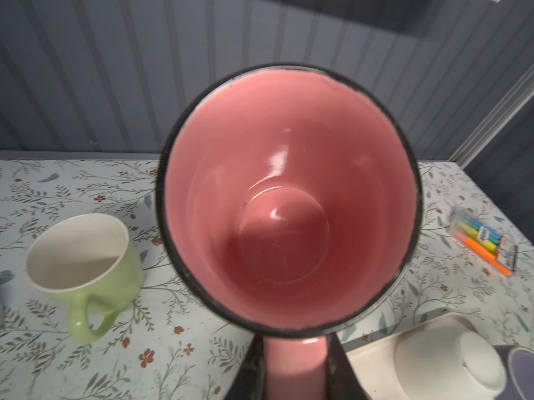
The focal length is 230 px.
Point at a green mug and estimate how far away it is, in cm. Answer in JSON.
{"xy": [84, 266], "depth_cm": 27.8}
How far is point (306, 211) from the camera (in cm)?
14.2
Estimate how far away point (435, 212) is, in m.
0.548
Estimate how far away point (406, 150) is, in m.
0.080
